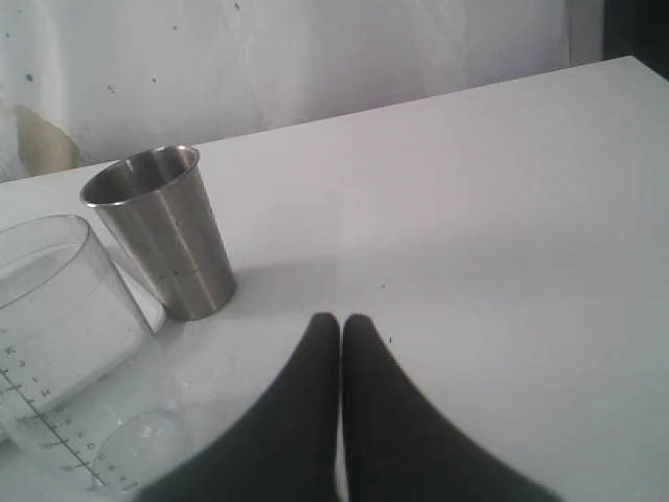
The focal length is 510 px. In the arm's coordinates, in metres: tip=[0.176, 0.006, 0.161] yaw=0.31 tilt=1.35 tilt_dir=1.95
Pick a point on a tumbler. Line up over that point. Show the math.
Tumbler: at (167, 235)
Where the gripper would land: below the image
Gap right in the image ≈ -0.162 m
Gap up in the image ≈ 0.252 m
Image right, in the arm's axes = (cos(yaw), sin(yaw)) = (cos(0.31), sin(0.31)) = (0.952, 0.305)
Image up, in the arm's axes = (-sin(yaw), cos(yaw)) = (-0.305, 0.952)
Move = gap right × image right + gap up × image up = -0.162 × (0.952, 0.305) + 0.252 × (-0.305, 0.952) = (-0.231, 0.190) m
Target = tip + move = (0.176, 0.006) + (-0.231, 0.190) = (-0.055, 0.196) m
Length of the move = √((-0.231)² + 0.190²) = 0.299 m
Lined up already (within 0.02 m)? 0.299 ≥ 0.02, so no
